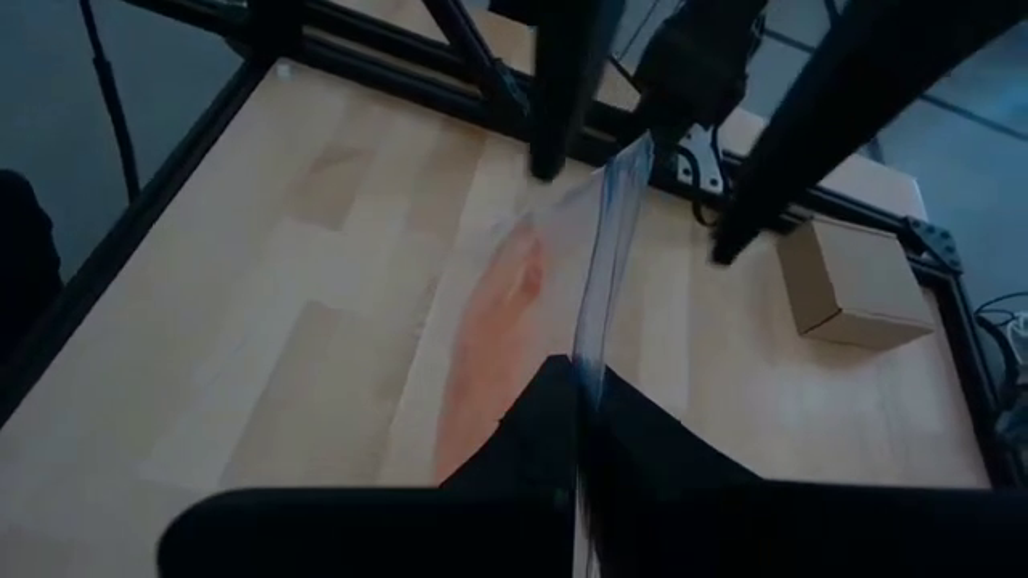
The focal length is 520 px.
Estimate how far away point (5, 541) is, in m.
0.26
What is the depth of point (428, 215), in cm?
43.5
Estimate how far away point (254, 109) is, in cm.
43.9
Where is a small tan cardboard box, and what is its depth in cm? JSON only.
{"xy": [858, 304], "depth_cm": 45.3}
